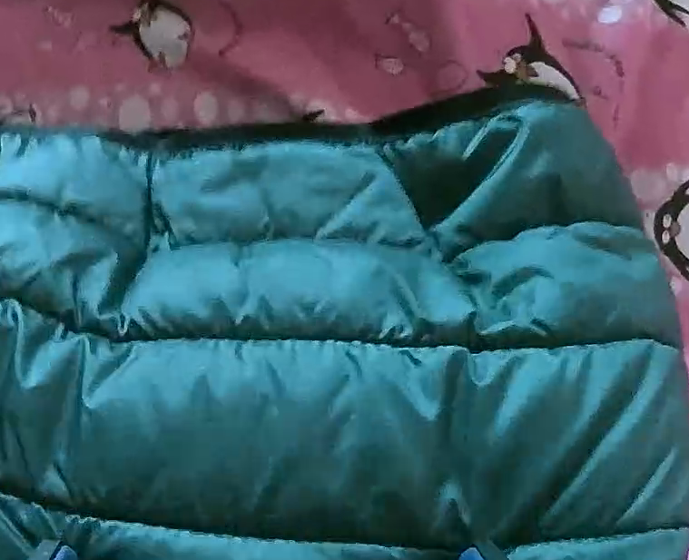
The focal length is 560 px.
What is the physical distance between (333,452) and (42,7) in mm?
302

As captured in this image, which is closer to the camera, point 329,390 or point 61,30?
point 329,390

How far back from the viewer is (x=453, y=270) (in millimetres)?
151

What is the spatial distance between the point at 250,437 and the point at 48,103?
25.9 centimetres

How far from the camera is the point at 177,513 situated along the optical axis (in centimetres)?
10.3

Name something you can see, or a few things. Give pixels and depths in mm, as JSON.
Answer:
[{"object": "jacket", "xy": [162, 350], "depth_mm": 119}]

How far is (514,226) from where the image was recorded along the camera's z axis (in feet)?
0.499

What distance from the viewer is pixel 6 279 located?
0.406 ft

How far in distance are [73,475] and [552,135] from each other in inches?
6.09

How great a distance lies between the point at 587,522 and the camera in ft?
0.352

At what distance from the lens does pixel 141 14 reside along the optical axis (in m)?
0.262

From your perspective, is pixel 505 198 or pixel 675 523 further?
pixel 505 198

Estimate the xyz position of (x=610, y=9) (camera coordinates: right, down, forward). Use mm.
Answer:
(137, -143, 239)

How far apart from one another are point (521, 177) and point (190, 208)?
9.4 centimetres

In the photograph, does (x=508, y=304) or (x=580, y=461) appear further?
(x=508, y=304)

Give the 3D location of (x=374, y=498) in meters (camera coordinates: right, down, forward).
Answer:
(0.007, 0.043, 0.106)

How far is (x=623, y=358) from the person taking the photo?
0.397ft

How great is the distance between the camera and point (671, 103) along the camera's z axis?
239 millimetres
